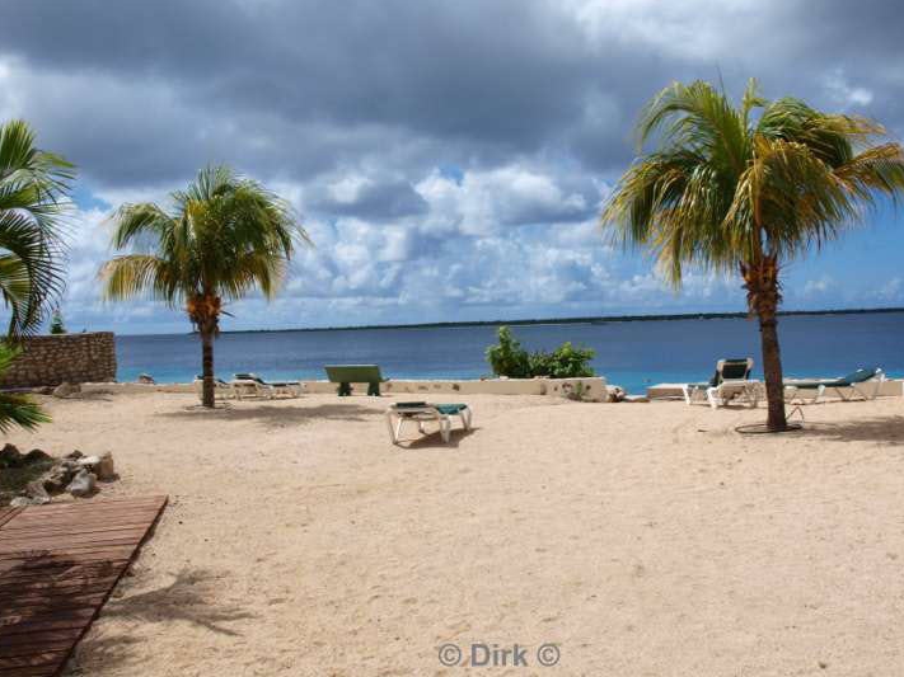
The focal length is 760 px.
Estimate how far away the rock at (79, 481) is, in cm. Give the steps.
Edges: (65, 487), (97, 487)
Physical size ≈ 28.5 cm
Size in pixels = 97 - 65 = 32 px
Depth = focal length × physical size / size in pixels = 760 × 28.5 / 32 = 676.9 cm
